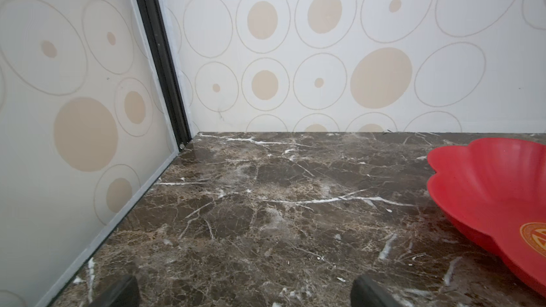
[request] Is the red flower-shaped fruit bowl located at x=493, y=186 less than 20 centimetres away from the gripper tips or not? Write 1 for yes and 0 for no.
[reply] 0
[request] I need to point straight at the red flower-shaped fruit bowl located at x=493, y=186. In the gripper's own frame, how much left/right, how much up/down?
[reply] right: 32.3 centimetres, down: 6.5 centimetres
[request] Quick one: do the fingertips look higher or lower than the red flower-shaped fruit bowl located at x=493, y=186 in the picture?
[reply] lower
